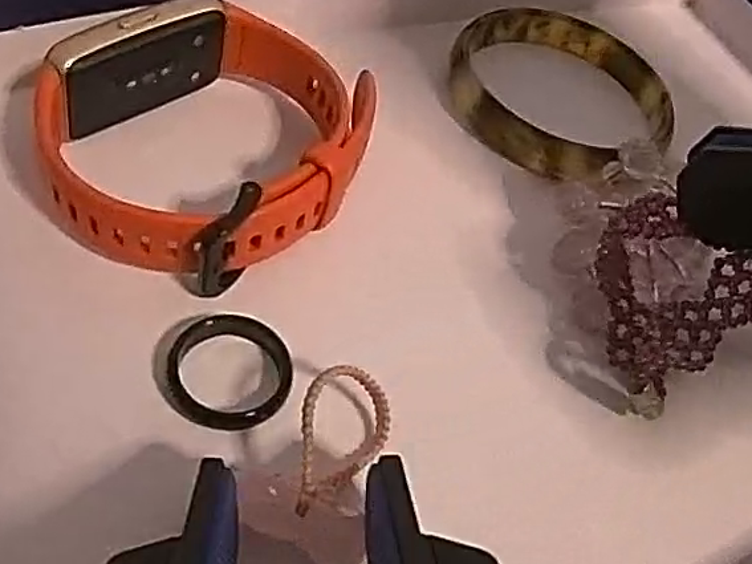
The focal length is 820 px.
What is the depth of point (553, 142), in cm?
17.9
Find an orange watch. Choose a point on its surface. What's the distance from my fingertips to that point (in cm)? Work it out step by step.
Where the fingertips would meet: at (293, 489), depth ≈ 13.1 cm
Orange watch: at (145, 59), depth ≈ 16.9 cm
Ahead = object depth − fingertip depth = 16.9 − 13.1 = 3.8 cm
Right of the fingertips ≈ -3.2 cm
Down from the fingertips ≈ -8.2 cm
Total distance = √(ahead² + right² + down²) = √(3.8² + (-3.2)² + (-8.2)²) = 9.6 cm
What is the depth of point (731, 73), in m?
0.229
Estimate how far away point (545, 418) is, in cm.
14.7
